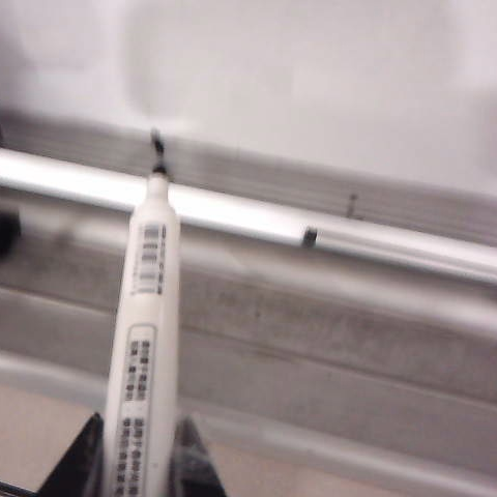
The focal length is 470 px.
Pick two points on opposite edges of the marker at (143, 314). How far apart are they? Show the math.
Physical size ≈ 1.4 cm
Opposite edges: (117, 314), (178, 316)
Size in pixels = sqrt((178 - 117)^2 + (316 - 314)^2) = 61 px
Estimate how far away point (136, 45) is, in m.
0.124
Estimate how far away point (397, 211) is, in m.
0.143
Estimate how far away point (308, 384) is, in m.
0.137
